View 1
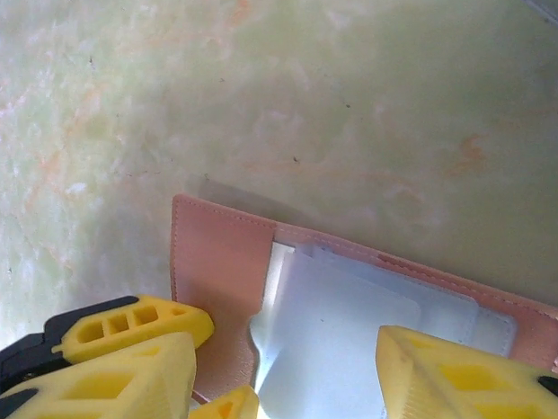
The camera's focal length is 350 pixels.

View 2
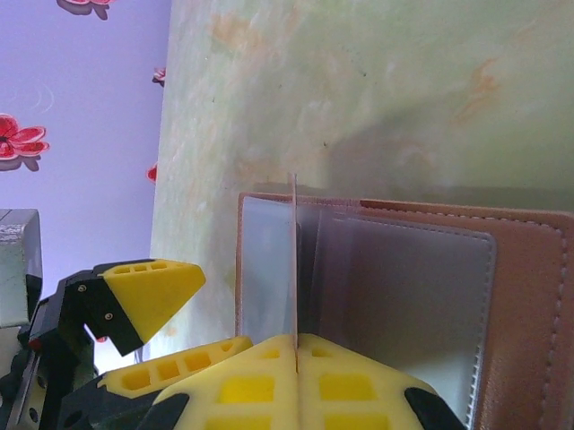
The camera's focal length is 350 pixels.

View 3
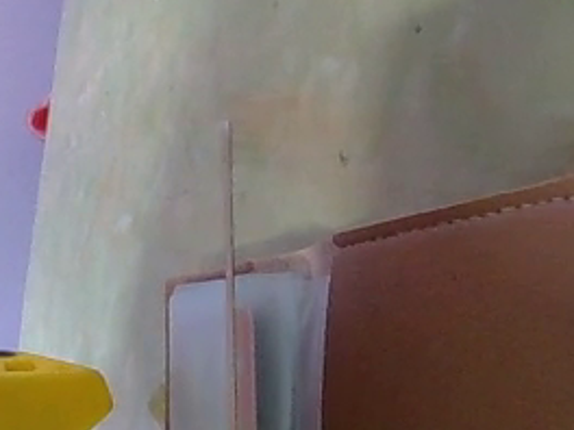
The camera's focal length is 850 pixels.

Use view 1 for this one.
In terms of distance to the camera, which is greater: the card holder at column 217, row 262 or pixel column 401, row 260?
the card holder at column 217, row 262
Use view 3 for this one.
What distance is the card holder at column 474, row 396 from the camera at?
~0.098 m
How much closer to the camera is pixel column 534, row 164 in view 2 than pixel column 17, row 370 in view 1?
0.051 m
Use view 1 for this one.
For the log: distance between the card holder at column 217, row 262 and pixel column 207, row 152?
~0.056 m
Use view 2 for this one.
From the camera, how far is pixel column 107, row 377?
~0.133 m
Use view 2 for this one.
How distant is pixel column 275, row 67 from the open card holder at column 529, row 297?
~0.164 m
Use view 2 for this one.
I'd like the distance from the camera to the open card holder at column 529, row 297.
~0.070 m
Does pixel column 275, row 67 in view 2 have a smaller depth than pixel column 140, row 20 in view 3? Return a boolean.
true
